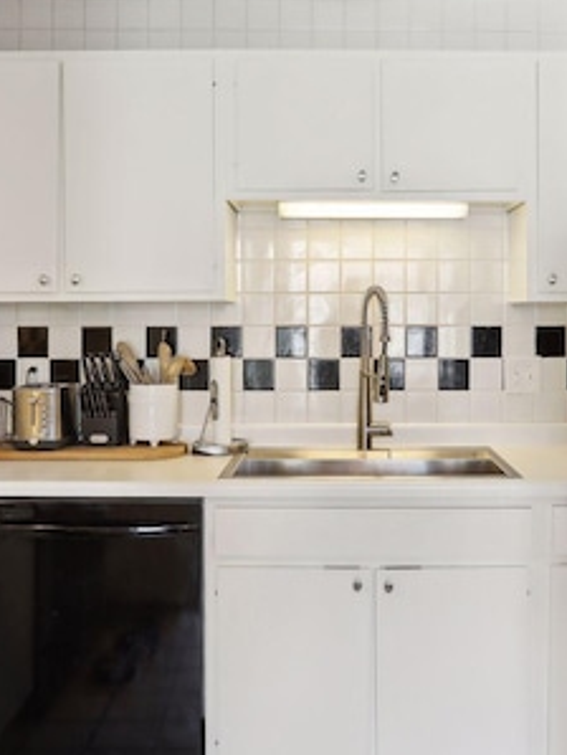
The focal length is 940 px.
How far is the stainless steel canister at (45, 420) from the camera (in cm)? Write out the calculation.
Endpoints: (12, 415), (78, 415)
True size: about 20.2 cm
Size in pixels = 78 - 12 = 66 px
Distance = focal length * true size / size in pixels = 940 * 20.2 / 66 = 287.7 cm
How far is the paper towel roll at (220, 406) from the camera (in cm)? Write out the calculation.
Endpoints: (223, 355), (220, 445)
True size: about 28.7 cm
Size in pixels = sqrt((223 - 220)^2 + (445 - 355)^2) = 90 px
Distance = focal length * true size / size in pixels = 940 * 28.7 / 90 = 299.8 cm
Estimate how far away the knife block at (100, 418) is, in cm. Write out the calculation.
Endpoints: (98, 386), (98, 445)
True size: about 18.2 cm
Size in pixels = 445 - 386 = 59 px
Distance = focal length * true size / size in pixels = 940 * 18.2 / 59 = 290.0 cm
